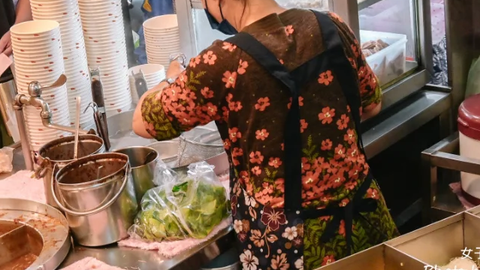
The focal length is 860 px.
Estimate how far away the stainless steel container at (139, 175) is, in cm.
229.5
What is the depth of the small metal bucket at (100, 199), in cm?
214.1
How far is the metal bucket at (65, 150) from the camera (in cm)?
234.8
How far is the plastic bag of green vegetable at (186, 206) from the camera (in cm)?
220.9
